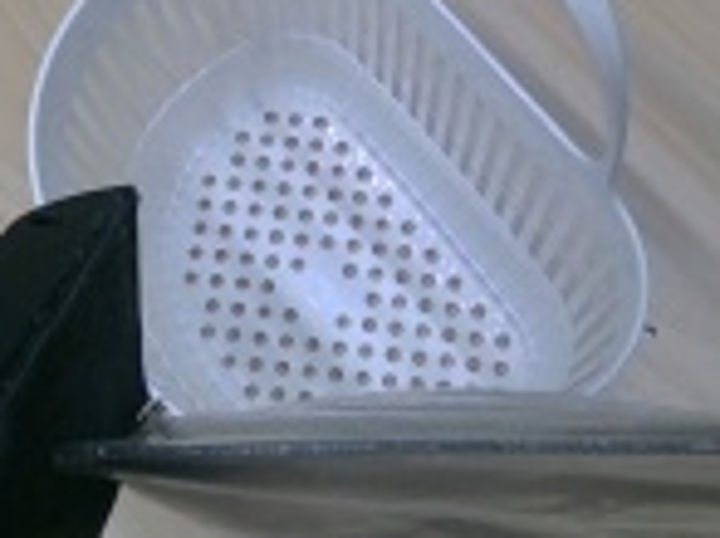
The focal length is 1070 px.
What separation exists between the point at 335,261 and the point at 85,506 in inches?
10.37

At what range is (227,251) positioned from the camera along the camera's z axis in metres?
0.351

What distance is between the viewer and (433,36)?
0.277 m

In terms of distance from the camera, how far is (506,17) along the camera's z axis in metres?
0.377

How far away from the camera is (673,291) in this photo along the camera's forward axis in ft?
1.144

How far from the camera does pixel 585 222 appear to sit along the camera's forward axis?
0.269 meters

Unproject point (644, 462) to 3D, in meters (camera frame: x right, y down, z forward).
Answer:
(0.020, 0.014, 0.077)

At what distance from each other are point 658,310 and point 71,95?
0.195 m

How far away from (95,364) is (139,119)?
24.3cm

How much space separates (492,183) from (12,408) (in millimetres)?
250

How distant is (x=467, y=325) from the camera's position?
0.343m

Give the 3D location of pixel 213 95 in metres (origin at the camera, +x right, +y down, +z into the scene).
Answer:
(-0.049, -0.058, 0.351)

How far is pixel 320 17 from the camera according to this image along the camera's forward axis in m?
0.329

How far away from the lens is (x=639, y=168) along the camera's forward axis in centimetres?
36.1

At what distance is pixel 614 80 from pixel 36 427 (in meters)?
0.166

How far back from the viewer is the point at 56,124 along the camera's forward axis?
27.0 cm

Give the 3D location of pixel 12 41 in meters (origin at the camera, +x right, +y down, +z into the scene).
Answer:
(-0.125, -0.082, 0.376)
